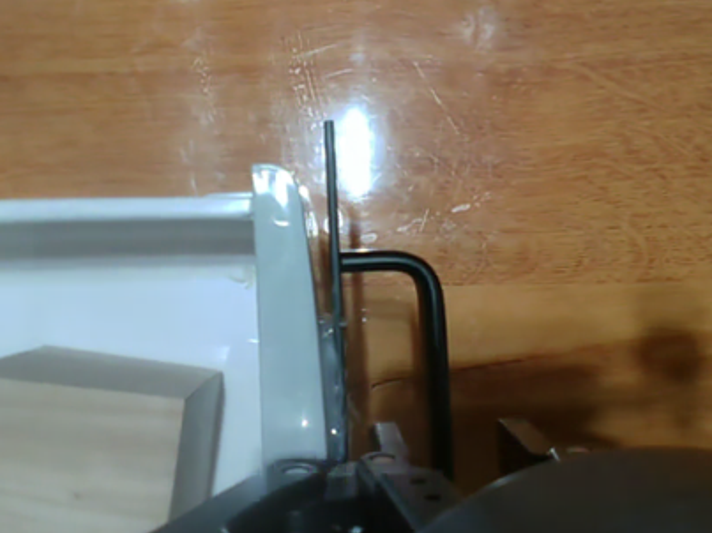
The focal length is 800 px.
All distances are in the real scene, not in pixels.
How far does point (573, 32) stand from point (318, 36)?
0.375ft

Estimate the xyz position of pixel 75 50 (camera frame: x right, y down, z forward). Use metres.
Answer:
(-0.131, -0.101, 0.366)

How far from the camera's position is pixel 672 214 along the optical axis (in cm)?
36.5

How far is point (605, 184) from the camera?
1.198 feet

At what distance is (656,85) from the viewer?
0.364 m

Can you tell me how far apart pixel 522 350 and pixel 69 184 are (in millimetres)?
222

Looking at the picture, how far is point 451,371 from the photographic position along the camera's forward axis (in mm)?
367

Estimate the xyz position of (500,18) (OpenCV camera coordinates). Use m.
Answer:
(0.065, -0.112, 0.364)

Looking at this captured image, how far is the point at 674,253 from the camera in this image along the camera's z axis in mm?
366

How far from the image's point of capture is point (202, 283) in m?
0.322

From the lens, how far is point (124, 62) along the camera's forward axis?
0.366 meters

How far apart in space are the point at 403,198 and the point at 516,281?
63 mm

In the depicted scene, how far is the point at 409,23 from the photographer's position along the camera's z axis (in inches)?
14.36

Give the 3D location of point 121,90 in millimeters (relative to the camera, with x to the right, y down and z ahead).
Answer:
(-109, -82, 366)

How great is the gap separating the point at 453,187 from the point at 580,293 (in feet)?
0.244

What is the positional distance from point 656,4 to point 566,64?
47mm

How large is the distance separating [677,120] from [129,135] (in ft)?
0.814

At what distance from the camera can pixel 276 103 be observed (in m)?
0.366
